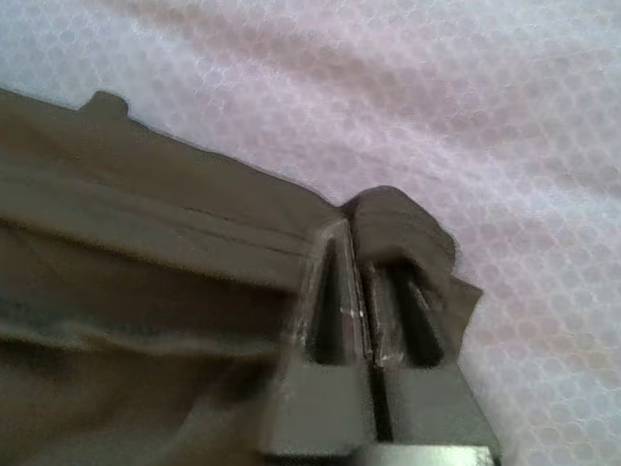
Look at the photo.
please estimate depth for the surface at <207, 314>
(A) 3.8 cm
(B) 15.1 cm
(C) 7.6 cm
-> B
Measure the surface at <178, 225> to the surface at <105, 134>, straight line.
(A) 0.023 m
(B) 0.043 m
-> B
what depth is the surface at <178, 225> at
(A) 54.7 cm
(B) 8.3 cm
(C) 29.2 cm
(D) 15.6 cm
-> D
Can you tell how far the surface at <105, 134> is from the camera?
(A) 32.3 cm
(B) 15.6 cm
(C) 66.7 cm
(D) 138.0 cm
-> B
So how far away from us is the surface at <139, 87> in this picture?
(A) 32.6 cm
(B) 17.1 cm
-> B
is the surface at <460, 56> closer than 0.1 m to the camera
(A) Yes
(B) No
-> B
